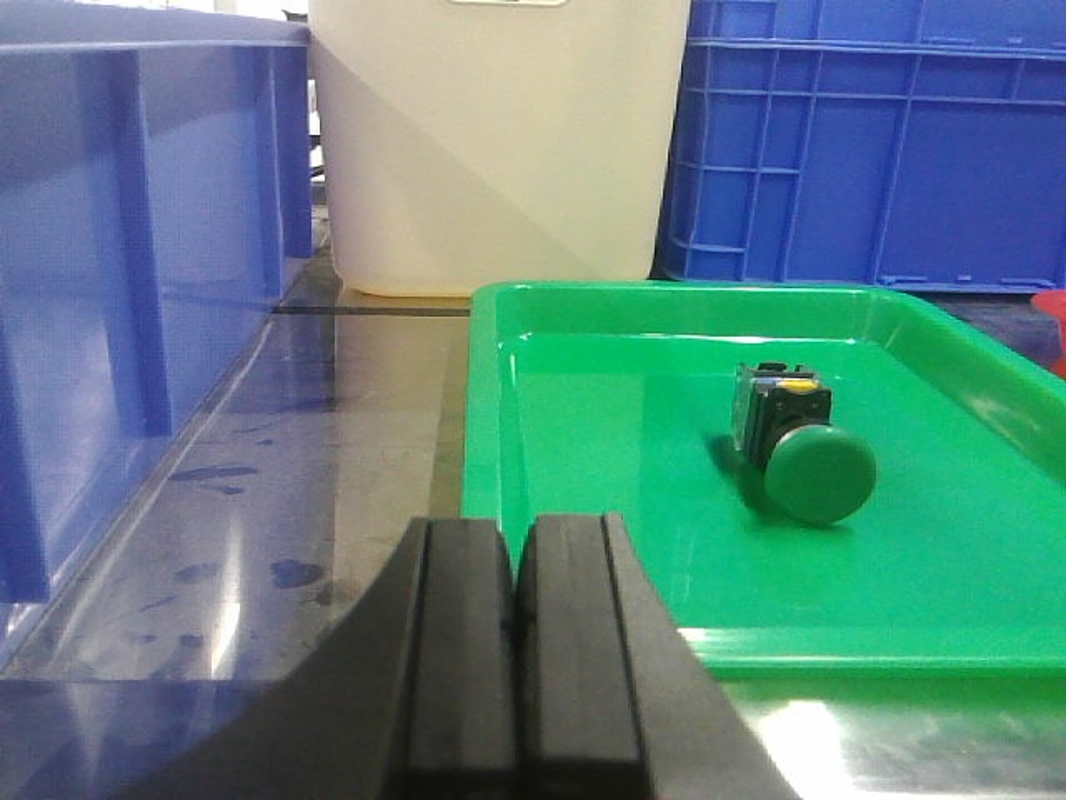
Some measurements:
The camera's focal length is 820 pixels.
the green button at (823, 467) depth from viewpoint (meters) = 0.285
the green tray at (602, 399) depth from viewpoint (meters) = 0.403
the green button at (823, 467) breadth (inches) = 1.4
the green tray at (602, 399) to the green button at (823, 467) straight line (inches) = 5.3
